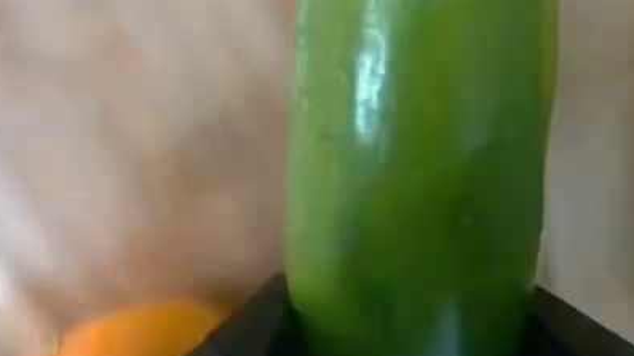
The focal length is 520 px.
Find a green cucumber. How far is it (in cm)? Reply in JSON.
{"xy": [422, 98], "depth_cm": 6.8}
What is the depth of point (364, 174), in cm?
7.3
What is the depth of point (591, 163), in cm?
11.7
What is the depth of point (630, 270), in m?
0.133
